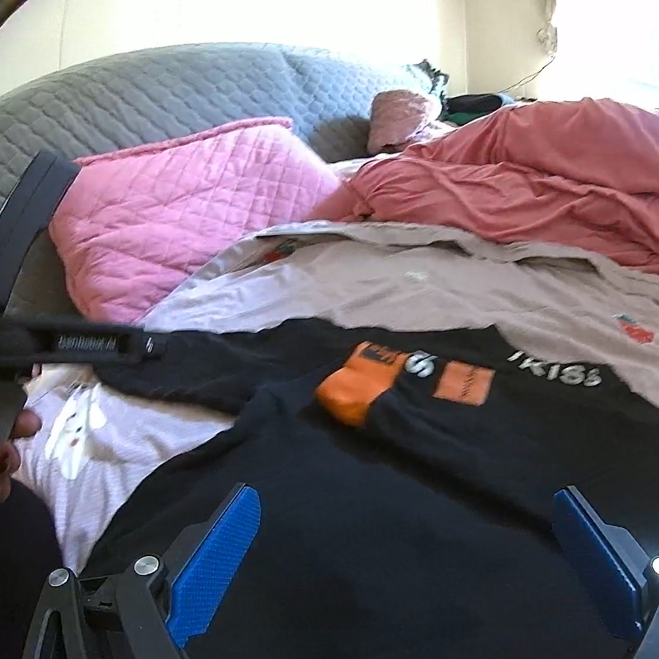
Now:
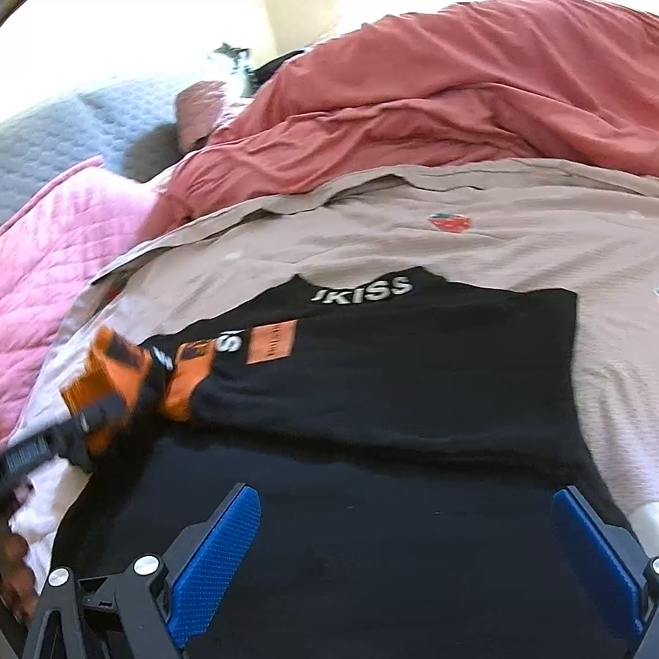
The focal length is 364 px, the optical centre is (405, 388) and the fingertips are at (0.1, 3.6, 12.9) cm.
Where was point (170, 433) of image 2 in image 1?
[328, 428]
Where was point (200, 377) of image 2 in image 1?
[382, 388]
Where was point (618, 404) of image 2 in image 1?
out of view
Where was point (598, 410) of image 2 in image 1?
out of view
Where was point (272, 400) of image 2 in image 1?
[460, 445]
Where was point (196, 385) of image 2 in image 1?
[377, 395]
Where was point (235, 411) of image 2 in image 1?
[418, 440]
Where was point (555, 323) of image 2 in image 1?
out of view
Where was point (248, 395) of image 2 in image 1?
[435, 429]
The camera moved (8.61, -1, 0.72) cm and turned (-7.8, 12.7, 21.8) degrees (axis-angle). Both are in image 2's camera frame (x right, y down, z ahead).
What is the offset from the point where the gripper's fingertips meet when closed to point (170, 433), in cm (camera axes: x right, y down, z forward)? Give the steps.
Match in image 1: (328, 428)
Lens distortion: too large to triangulate
Depth by eye ≈ 25.0 cm
Right of the camera ≈ -19.2 cm
Down from the camera ≈ 3.7 cm
From the fingertips = (right, down, depth) − fingertips = (-19.2, 3.7, 25.0) − (0.1, 3.6, 12.9) = (-19.3, 0.1, 12.1) cm
Between the fingers? no
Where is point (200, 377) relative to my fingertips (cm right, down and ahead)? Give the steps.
Match in image 1: (382, 388)
Lens distortion: too large to triangulate
Depth by eye ≈ 27.3 cm
Right of the camera ≈ -17.4 cm
Down from the camera ≈ -0.9 cm
From the fingertips = (right, down, depth) − fingertips = (-17.4, -0.9, 27.3) − (0.1, 3.6, 12.9) = (-17.5, -4.5, 14.4) cm
Between the fingers? no
